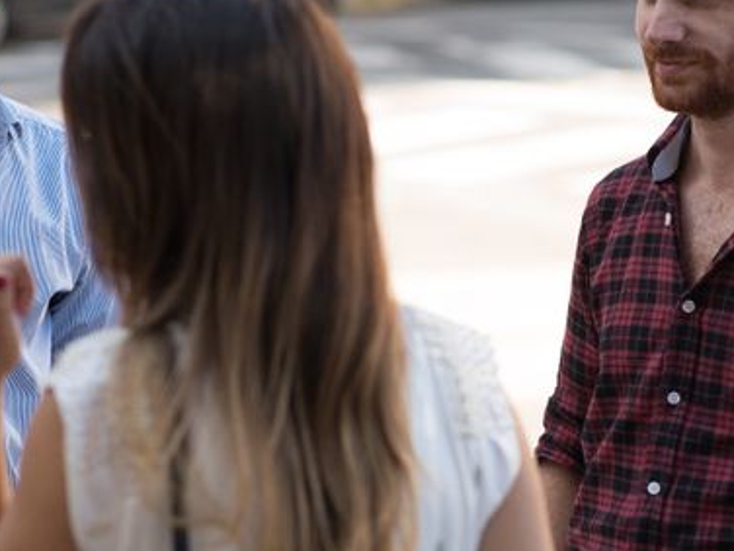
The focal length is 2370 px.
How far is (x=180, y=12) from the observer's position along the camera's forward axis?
2215mm

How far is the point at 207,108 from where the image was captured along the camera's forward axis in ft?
7.19

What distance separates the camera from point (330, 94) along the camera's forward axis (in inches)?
87.5

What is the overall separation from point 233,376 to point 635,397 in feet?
3.36

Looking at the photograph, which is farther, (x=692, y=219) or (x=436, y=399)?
(x=692, y=219)

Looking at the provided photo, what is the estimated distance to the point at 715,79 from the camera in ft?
9.96

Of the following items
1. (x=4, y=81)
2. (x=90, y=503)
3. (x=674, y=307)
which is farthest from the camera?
(x=4, y=81)

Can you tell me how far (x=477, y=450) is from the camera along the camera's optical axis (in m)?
2.29

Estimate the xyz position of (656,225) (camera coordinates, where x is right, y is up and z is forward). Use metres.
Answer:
(0.39, 0.07, 3.16)

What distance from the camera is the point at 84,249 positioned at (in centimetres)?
360

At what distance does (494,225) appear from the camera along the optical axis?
1150cm

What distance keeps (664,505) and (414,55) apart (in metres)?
16.7

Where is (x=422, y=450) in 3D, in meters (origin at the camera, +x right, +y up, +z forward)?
(0.05, -0.17, 2.27)

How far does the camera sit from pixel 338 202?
87.8 inches

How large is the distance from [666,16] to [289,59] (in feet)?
3.12

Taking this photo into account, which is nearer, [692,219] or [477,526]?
[477,526]

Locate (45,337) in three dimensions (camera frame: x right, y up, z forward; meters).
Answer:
(-0.48, -0.09, 3.54)

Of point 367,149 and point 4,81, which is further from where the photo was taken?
point 4,81

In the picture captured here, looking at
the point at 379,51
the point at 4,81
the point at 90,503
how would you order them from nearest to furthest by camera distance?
the point at 90,503
the point at 4,81
the point at 379,51

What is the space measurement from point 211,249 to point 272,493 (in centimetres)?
23

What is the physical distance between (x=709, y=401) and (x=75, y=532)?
43.2 inches

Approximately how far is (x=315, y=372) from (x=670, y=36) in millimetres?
1013

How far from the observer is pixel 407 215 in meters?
11.7
